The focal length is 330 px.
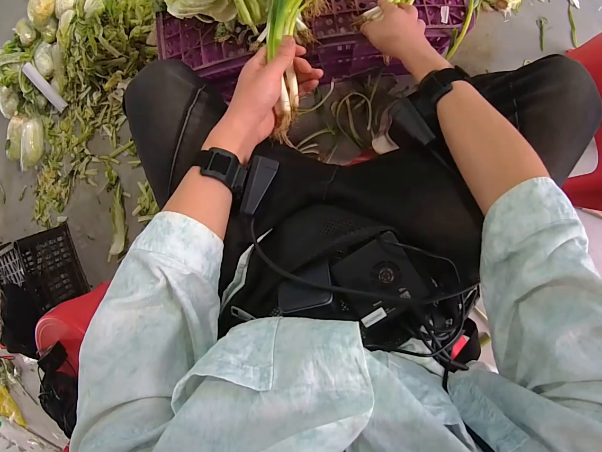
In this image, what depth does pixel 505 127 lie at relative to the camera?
0.850 ft

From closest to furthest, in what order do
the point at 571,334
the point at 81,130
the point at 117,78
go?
the point at 571,334 < the point at 117,78 < the point at 81,130

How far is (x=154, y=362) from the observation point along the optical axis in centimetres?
23.7

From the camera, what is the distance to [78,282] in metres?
1.114

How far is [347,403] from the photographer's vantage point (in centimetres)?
18.9

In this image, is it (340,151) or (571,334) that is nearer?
(571,334)

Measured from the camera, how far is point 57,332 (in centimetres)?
65.6

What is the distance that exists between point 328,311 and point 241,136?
21.8 centimetres

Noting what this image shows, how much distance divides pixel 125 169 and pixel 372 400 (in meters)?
1.102

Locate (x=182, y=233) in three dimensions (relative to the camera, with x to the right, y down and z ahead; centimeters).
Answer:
(-12.1, 0.7, 31.6)

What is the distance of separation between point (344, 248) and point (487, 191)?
0.506ft

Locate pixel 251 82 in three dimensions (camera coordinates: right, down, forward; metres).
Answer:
(-0.062, -0.173, 0.364)

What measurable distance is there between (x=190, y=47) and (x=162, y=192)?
1.014 feet

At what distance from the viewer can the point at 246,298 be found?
1.160ft

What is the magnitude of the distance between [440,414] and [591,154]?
2.229 ft

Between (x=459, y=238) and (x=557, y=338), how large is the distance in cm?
17.4

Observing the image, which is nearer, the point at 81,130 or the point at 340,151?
the point at 340,151

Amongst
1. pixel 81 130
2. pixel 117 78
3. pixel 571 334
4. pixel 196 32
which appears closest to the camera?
pixel 571 334

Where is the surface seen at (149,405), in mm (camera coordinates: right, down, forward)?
(-124, 139, 210)

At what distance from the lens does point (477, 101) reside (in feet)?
0.904

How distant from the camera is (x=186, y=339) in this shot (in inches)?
12.10

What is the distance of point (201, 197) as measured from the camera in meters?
0.341
